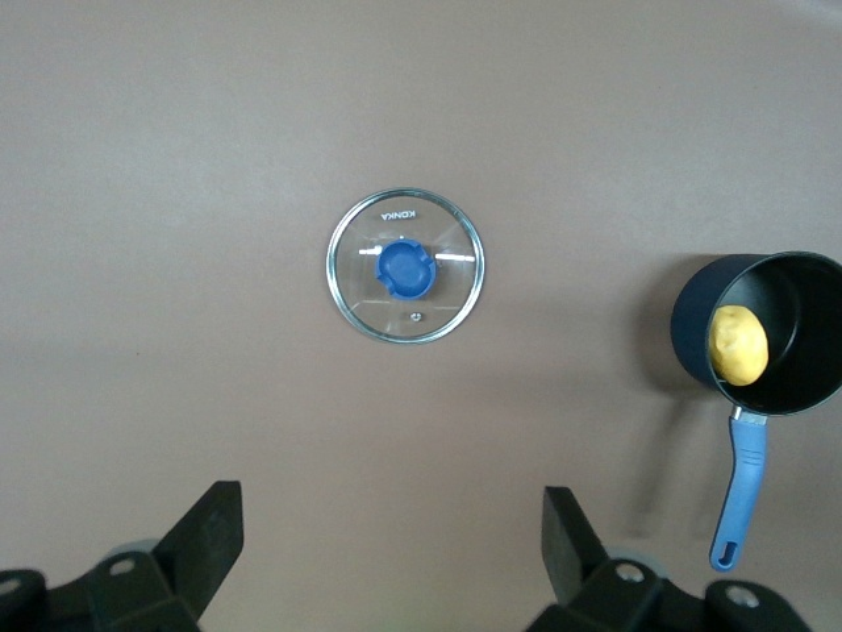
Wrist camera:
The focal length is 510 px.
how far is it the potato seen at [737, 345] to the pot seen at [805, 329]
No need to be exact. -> 11 centimeters
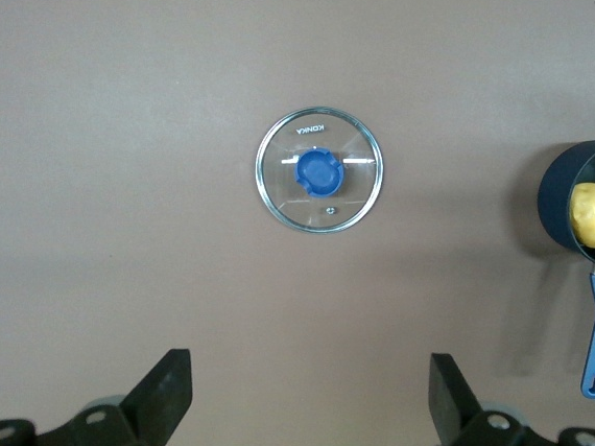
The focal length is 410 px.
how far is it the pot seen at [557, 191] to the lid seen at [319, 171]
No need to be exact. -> 31 centimeters
